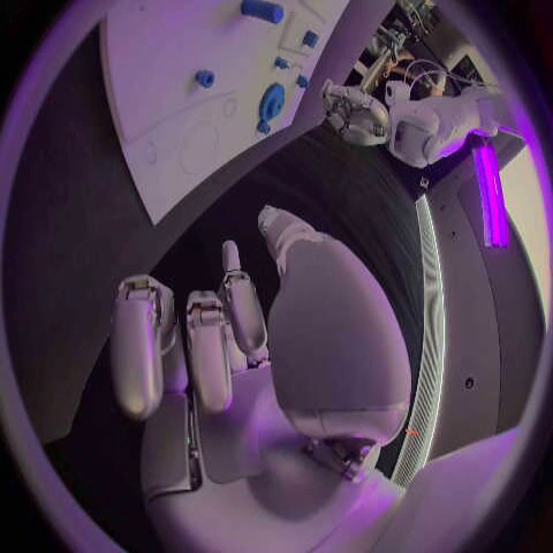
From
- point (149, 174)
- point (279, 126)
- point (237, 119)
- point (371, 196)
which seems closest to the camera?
point (149, 174)

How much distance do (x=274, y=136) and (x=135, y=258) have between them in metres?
0.376

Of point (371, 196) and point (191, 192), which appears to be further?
point (371, 196)

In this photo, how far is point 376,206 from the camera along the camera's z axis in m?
1.264

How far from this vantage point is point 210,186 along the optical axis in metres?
0.257

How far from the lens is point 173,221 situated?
0.723ft

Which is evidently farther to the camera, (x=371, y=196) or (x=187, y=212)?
(x=371, y=196)

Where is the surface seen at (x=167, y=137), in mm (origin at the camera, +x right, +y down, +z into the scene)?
(-109, -116, 114)

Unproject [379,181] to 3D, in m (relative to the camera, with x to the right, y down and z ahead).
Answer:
(1.212, -0.865, 1.383)

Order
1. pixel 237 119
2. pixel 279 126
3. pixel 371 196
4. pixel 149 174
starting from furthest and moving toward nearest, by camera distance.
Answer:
pixel 371 196, pixel 279 126, pixel 237 119, pixel 149 174

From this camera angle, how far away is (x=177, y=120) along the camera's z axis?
11.0 cm

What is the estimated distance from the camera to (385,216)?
1.295 metres

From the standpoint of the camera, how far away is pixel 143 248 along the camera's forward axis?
182 mm

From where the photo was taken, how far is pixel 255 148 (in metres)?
0.302

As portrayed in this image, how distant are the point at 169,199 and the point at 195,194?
6.4 centimetres

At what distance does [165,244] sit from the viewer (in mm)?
232

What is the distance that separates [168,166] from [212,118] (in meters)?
0.073

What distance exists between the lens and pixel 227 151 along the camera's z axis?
0.726 feet

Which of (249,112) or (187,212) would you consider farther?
(187,212)

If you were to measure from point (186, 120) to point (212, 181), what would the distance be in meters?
0.137

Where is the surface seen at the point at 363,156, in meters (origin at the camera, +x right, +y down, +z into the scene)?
(1.025, -1.091, 1.370)

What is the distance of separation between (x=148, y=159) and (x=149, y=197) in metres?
0.041

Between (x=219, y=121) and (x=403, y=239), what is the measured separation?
6.395ft
